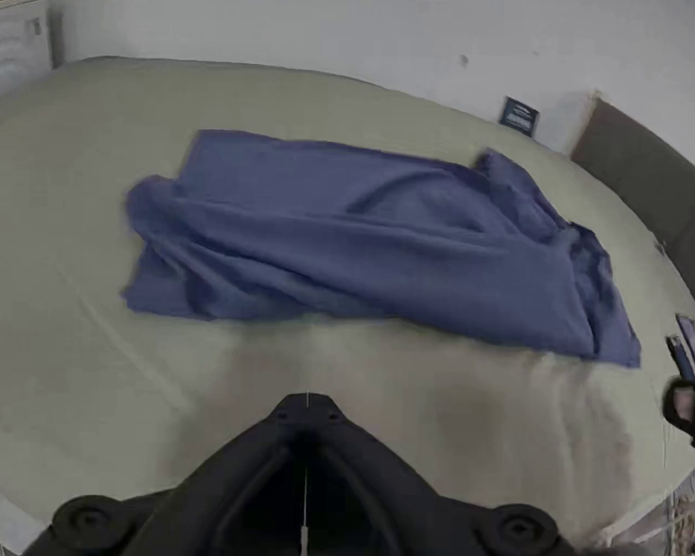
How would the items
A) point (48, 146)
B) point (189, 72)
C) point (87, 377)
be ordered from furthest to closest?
point (189, 72) > point (48, 146) > point (87, 377)

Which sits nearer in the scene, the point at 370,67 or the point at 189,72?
the point at 189,72

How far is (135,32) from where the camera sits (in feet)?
2.335

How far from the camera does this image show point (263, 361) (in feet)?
0.660

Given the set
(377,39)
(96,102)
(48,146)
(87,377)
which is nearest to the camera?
(87,377)

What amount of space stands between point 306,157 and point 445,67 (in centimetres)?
90.4

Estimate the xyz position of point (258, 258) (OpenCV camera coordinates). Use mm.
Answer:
(-70, -15, 241)

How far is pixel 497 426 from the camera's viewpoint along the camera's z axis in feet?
0.698

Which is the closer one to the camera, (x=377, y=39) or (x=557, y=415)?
(x=557, y=415)

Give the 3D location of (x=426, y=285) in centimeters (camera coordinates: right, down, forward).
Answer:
(6.8, 0.7, 26.5)

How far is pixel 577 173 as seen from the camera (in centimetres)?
86.5

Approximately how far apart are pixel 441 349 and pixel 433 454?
0.086 meters

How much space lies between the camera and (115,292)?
0.643 feet

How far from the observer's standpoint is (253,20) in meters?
0.767

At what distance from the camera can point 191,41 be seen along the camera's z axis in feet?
2.570

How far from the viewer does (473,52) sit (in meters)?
0.872

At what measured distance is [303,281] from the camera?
0.237 m

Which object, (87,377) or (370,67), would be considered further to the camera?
(370,67)

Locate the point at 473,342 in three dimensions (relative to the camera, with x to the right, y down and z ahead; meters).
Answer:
(0.113, 0.057, 0.261)

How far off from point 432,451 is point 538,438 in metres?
0.107

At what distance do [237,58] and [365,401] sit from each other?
113.0cm

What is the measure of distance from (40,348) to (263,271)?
188 millimetres

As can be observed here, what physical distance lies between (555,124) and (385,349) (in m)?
1.374
